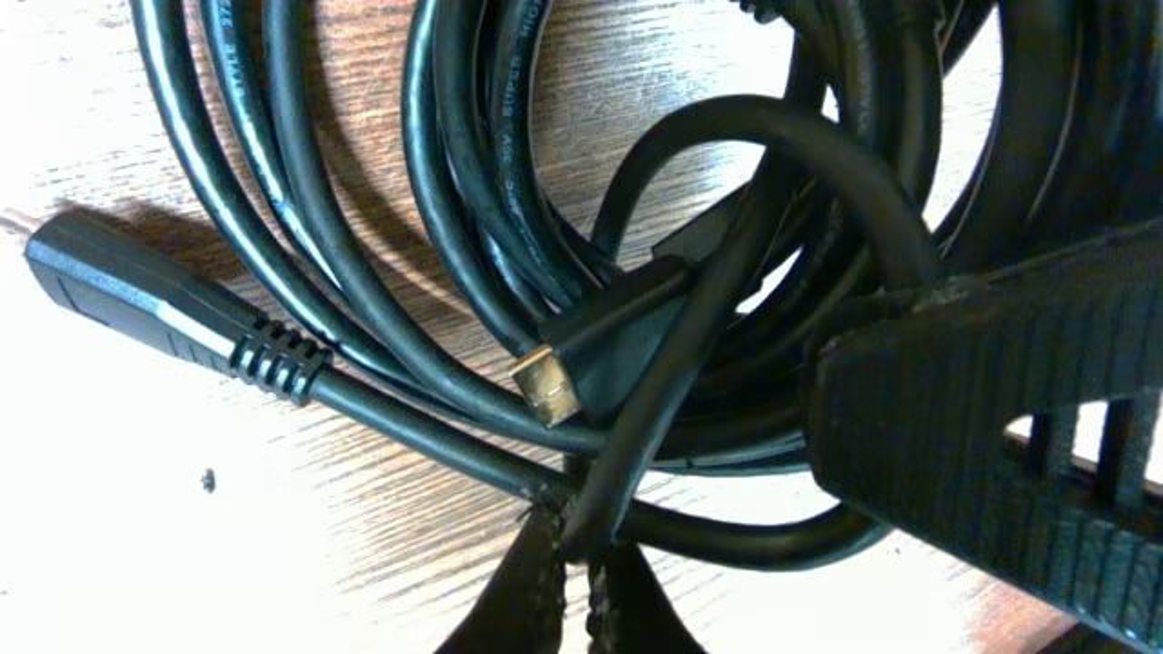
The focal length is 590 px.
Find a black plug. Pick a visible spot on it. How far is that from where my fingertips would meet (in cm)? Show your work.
Where the fingertips would meet: pixel (576, 537), depth ≈ 9.5 cm
Black plug: pixel (106, 278), depth ≈ 8.0 cm
Forward = object depth - fingertip depth = 8.0 - 9.5 = -1.5 cm
Right of the fingertips ≈ -6.5 cm
Down from the fingertips ≈ -4.1 cm
Distance = √(forward² + right² + down²) = √((-1.5)² + (-6.5)² + (-4.1)²) = 7.8 cm
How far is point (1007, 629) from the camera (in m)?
0.28
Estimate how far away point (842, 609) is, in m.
0.21
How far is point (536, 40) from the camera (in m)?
0.08
